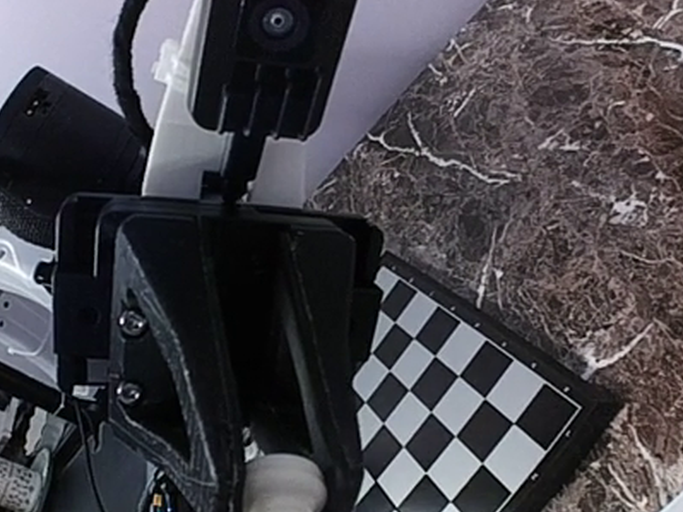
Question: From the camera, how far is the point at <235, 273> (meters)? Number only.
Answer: 0.160

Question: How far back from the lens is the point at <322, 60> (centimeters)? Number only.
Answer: 14.1

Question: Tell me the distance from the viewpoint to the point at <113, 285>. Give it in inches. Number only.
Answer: 5.7

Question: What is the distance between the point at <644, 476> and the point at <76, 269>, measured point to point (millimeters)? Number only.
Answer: 295

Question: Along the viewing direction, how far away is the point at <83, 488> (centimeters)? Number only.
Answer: 82.6

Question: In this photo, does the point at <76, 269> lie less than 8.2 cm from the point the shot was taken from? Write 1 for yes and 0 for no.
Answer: 0

